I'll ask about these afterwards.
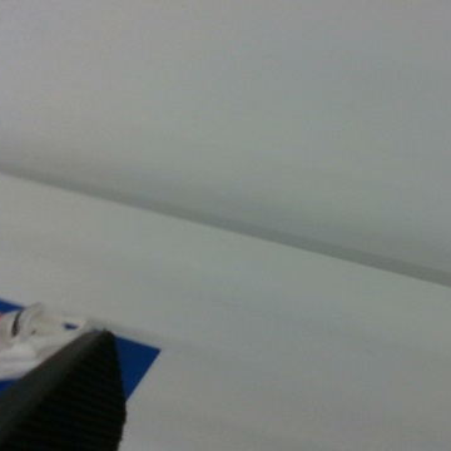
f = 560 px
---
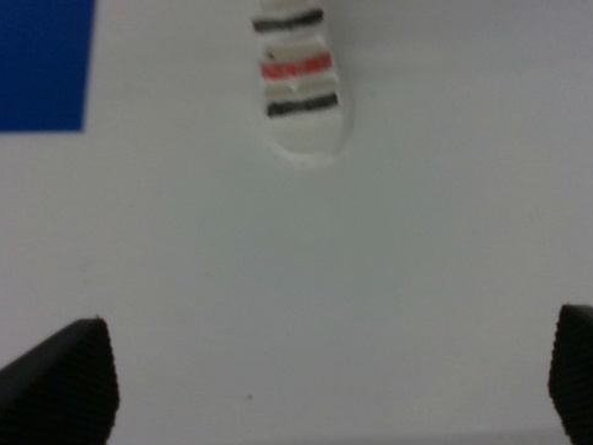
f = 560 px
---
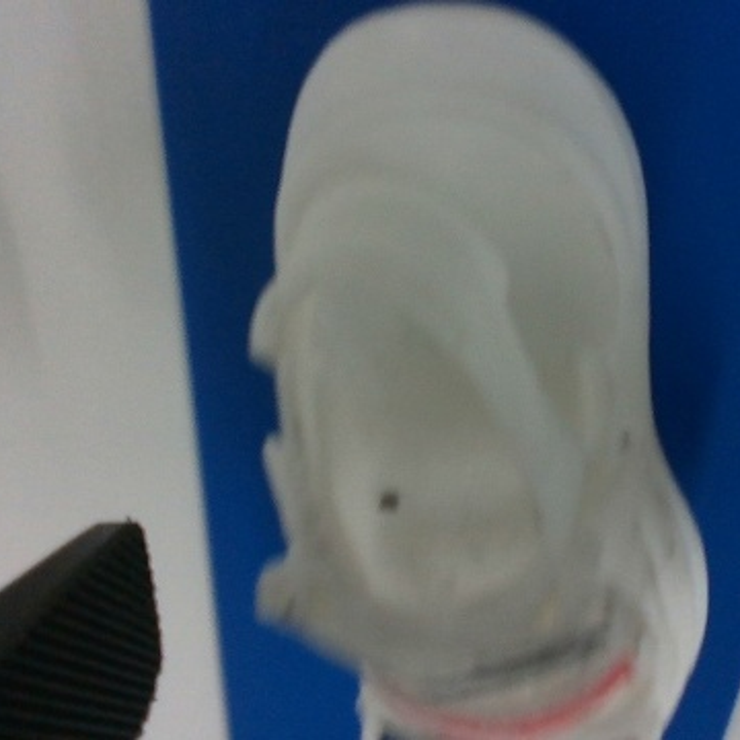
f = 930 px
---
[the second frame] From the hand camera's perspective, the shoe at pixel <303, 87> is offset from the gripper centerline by 3.7cm up.
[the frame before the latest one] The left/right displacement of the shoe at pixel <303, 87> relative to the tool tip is 1.2cm to the left.
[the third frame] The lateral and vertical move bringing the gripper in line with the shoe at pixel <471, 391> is 0.3cm to the left and 2.6cm up.
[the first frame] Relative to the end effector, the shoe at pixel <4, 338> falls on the left.
